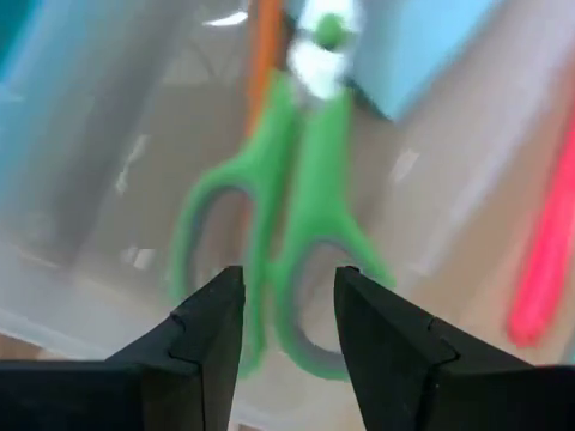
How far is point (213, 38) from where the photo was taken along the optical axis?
131 millimetres

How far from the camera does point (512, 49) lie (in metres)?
0.16

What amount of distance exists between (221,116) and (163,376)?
11.2 cm

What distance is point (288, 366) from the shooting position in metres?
0.16

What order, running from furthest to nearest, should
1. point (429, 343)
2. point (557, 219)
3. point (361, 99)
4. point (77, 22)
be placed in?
point (557, 219)
point (361, 99)
point (77, 22)
point (429, 343)

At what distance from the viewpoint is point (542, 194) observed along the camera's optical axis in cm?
17.6

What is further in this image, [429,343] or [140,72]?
[140,72]

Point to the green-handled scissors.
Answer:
(276, 228)

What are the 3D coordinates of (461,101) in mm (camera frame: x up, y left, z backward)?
(45, -68, -157)

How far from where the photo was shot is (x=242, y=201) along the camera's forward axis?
0.14m

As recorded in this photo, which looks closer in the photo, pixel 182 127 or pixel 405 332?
pixel 405 332

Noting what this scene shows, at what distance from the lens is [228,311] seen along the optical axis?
0.08 metres

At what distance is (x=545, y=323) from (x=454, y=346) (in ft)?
0.52

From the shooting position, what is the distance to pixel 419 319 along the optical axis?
0.08 m

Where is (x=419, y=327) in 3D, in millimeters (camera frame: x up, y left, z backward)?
(-20, -24, -72)

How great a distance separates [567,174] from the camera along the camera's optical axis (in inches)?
6.84

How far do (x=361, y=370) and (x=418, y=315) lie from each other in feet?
0.06

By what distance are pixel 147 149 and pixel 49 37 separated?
0.150 feet
